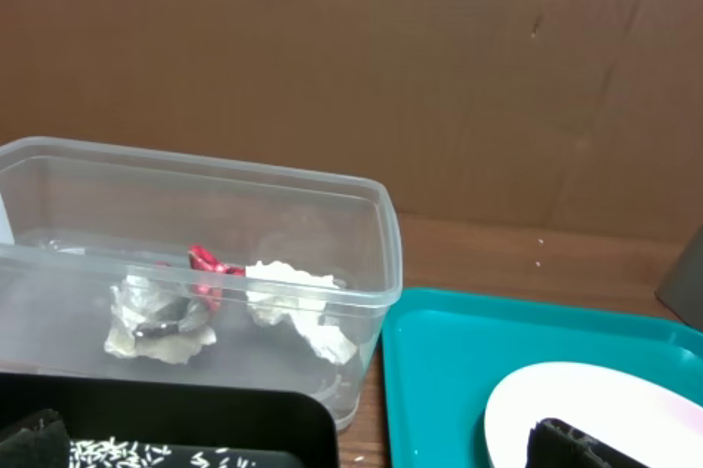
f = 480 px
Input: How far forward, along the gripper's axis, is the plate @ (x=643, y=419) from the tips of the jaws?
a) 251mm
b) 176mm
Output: b
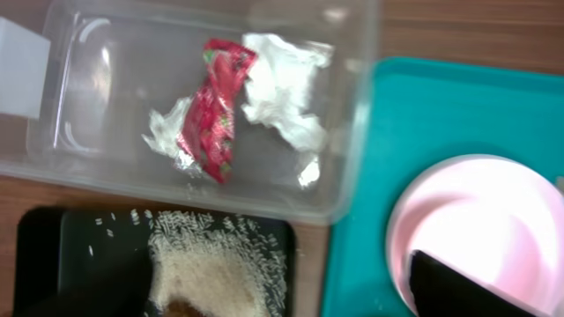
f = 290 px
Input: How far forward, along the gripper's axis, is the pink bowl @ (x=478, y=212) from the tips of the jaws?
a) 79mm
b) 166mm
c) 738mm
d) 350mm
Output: b
